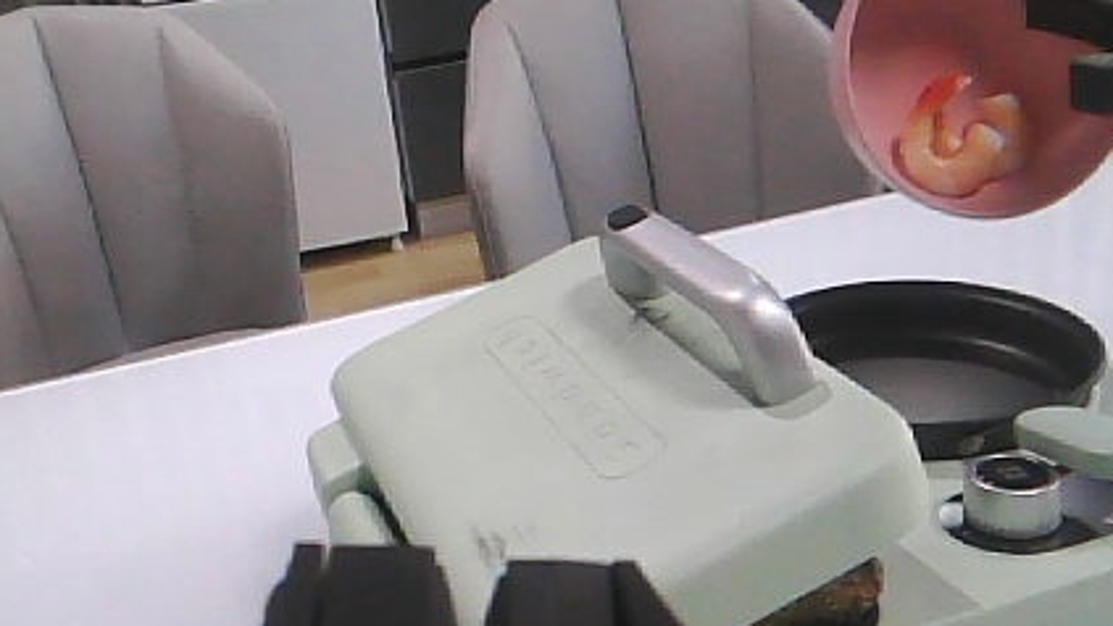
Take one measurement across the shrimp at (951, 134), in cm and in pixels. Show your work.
Actual size ≈ 5.0 cm
Edge pixels: (908, 115), (1018, 164)
Size in pixels = √((1018 − 908)² + (164 − 115)²) = 120 px
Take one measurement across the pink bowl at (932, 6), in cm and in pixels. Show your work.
Actual size ≈ 9.4 cm
Edge pixels: (835, 55), (1082, 55)
Size in pixels = 1082 − 835 = 247 px
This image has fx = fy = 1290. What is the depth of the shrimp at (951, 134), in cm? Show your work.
Depth = focal length × actual size / size in pixels = 1290 × 5.0 / 120 = 53.8 cm
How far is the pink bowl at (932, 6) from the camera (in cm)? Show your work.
Depth = focal length × actual size / size in pixels = 1290 × 9.4 / 247 = 49.1 cm
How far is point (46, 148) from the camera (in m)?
1.69
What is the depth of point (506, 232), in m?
1.37
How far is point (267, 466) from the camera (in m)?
0.74
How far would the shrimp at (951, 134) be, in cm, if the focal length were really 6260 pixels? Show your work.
Depth = focal length × actual size / size in pixels = 6260 × 5.0 / 120 = 260.8 cm
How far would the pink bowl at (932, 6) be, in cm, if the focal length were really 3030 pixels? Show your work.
Depth = focal length × actual size / size in pixels = 3030 × 9.4 / 247 = 115.3 cm
